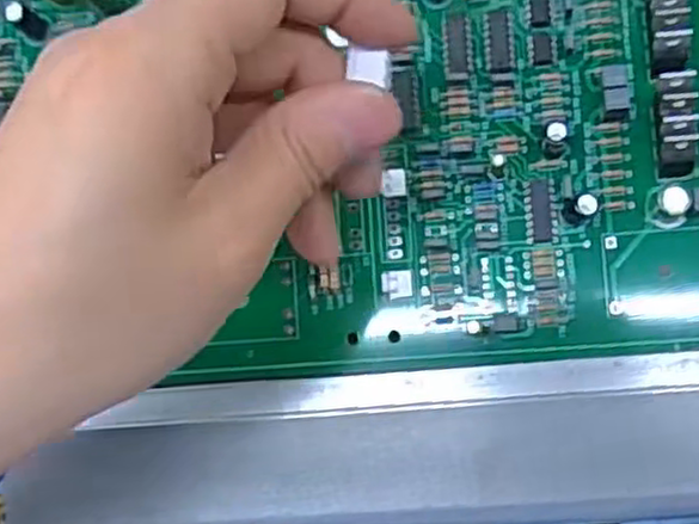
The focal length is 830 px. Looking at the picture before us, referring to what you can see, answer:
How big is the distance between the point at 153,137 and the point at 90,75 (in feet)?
0.050

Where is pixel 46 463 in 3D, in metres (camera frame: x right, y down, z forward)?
(-0.093, 0.063, 0.266)

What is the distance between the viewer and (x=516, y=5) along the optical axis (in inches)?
10.20

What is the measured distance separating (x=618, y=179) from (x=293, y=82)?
0.353 ft

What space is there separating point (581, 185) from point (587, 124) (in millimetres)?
19

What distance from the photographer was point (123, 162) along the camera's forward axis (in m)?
0.161

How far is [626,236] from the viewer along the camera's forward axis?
246 mm

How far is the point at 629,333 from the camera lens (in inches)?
9.54

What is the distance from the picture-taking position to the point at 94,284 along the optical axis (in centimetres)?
16.4

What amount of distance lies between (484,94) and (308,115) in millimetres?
88

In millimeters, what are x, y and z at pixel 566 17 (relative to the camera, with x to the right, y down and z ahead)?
(68, -76, 256)

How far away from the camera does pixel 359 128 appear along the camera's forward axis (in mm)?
192

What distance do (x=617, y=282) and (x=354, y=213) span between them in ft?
0.276

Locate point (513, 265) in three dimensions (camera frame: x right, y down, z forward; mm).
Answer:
(51, 1, 251)

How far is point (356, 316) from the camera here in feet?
0.849

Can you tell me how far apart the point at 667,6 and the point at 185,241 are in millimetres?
160

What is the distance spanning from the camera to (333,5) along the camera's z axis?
18.7cm

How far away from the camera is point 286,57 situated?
0.197 m
